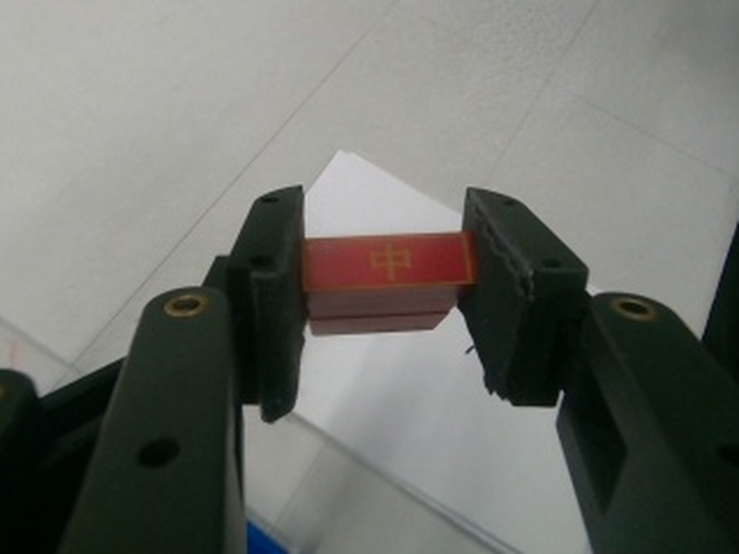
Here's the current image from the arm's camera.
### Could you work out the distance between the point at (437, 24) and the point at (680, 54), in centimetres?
That's roughly 13.5 cm.

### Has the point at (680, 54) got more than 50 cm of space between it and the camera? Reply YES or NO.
NO

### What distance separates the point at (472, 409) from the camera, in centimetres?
18.3 cm, roughly.

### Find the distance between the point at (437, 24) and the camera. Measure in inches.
About 10.5 in.

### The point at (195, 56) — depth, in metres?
About 0.239 m.

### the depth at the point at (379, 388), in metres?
0.182 m, roughly.

